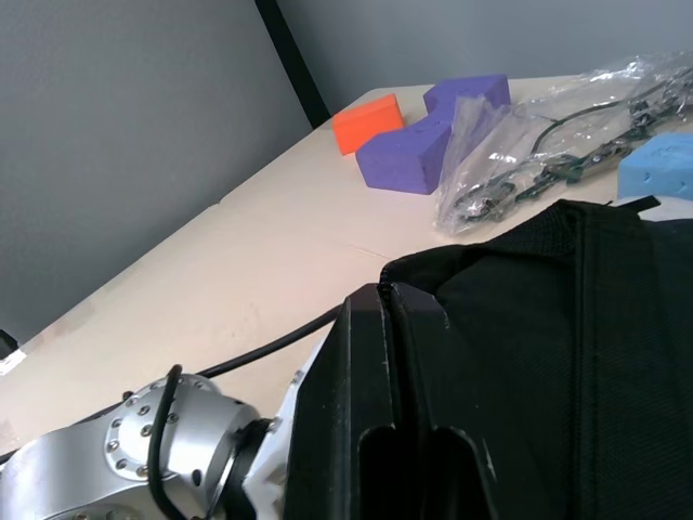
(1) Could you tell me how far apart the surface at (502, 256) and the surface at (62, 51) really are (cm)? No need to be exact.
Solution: Approximately 69 cm.
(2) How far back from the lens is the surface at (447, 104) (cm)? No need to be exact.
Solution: Approximately 53 cm.
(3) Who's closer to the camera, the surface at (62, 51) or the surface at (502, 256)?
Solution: the surface at (502, 256)
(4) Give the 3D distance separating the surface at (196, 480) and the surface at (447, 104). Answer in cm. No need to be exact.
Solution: It's about 49 cm.
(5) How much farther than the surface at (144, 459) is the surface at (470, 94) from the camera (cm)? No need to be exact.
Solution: The surface at (470, 94) is farther by 34 cm.
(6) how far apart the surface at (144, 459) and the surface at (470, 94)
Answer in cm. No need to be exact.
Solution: roughly 51 cm
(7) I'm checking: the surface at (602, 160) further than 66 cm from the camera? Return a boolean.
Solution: false
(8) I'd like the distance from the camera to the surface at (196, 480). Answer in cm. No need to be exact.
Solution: The surface at (196, 480) sits about 18 cm away.
